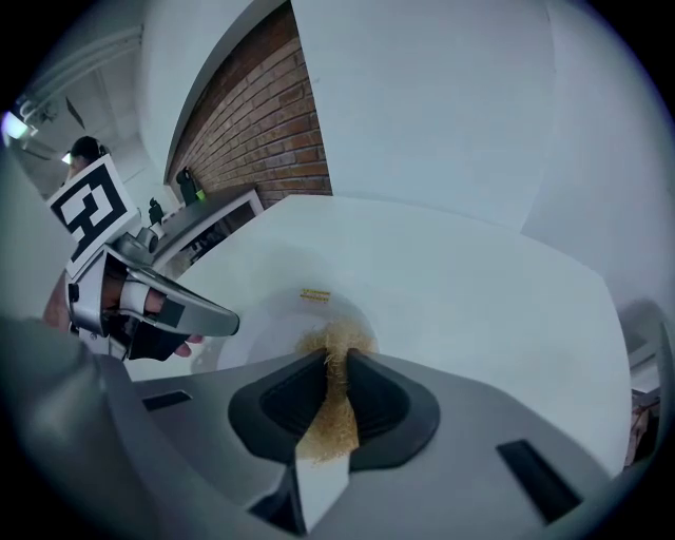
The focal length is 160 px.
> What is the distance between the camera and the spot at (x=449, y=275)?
16.5cm
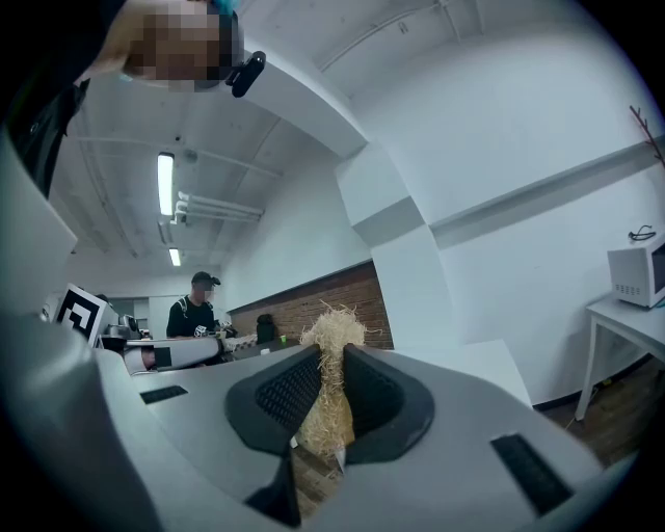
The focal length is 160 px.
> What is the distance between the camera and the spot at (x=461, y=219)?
83.4cm
